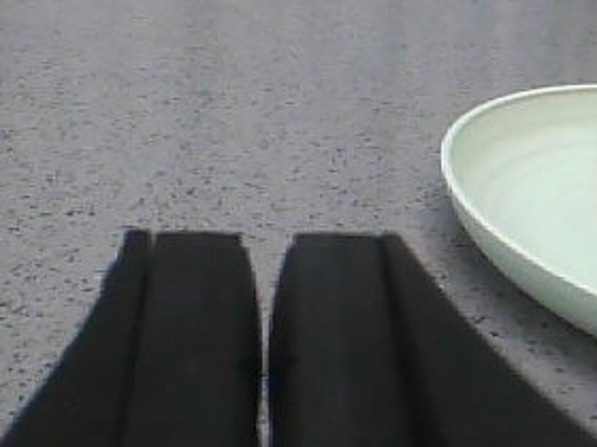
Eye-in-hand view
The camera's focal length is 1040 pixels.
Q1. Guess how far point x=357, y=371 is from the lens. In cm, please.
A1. 9.5 centimeters

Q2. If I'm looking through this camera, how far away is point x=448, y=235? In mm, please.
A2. 359 millimeters

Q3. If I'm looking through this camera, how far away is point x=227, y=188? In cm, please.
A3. 38.3 centimeters

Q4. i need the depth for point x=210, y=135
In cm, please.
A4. 42.6 centimeters

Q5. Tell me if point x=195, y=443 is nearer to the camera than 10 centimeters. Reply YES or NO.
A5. YES

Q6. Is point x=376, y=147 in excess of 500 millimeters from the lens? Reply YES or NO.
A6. NO

